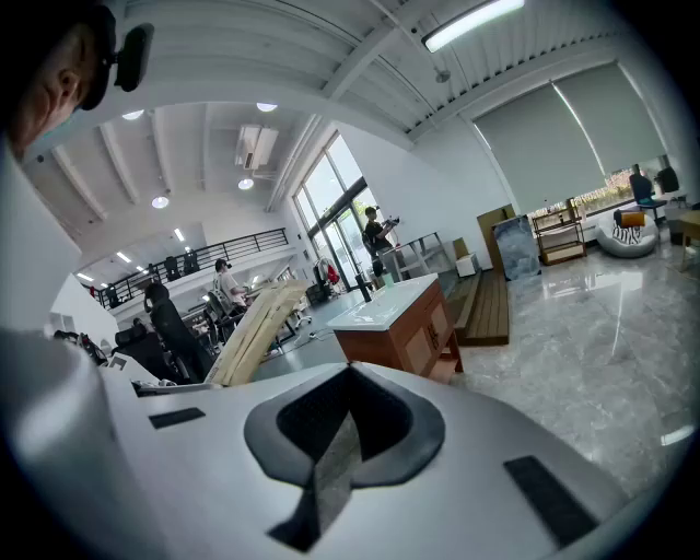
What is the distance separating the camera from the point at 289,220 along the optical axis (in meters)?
6.296

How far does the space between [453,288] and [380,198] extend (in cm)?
238.9

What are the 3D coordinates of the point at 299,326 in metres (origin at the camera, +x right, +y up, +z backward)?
(-1.153, -0.993, -3.484)

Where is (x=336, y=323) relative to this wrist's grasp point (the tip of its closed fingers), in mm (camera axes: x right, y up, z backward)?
(-68, -155, -698)

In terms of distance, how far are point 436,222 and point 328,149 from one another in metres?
3.849

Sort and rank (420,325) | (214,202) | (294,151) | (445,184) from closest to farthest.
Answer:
(420,325) → (445,184) → (294,151) → (214,202)

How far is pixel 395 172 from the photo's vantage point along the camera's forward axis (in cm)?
285.6

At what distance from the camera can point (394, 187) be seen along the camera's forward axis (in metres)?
2.999

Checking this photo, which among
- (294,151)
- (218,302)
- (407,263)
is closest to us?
(218,302)

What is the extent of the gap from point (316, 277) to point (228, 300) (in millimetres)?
3771

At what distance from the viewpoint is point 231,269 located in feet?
17.023

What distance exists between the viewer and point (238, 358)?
0.490 ft

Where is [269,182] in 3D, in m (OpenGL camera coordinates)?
(-3.386, 4.115, -5.831)

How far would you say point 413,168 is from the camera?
102.35 inches

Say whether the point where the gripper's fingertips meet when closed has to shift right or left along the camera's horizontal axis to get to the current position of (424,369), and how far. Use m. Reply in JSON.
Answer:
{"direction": "right", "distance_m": 0.342}

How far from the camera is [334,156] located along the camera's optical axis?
4.067m

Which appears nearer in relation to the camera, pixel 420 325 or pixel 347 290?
pixel 420 325

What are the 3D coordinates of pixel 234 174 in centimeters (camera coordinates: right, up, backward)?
(-438.8, 402.4, -479.9)

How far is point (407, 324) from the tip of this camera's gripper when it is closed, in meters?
0.596

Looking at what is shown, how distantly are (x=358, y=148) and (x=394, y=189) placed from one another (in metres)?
1.383

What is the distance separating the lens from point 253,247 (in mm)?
5981

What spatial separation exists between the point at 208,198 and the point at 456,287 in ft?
27.492

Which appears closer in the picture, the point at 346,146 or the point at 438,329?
the point at 438,329

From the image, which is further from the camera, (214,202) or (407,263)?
(214,202)

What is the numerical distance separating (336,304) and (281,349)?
2079 mm

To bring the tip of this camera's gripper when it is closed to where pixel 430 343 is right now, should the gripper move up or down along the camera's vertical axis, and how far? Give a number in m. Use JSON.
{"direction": "down", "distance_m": 0.247}

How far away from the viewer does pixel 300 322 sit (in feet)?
11.104
